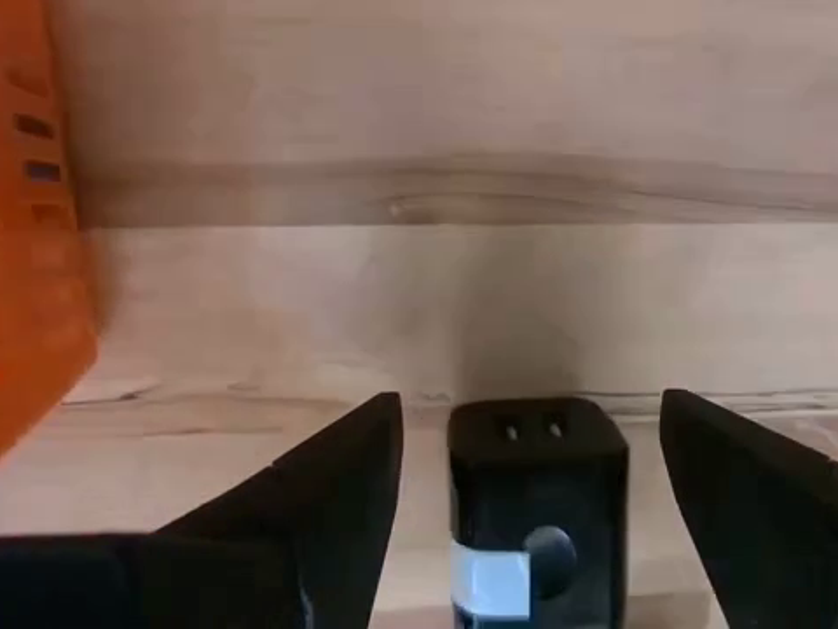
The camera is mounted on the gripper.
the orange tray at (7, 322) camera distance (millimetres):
82
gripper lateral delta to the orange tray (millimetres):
left 82
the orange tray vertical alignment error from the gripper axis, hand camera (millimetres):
up 26
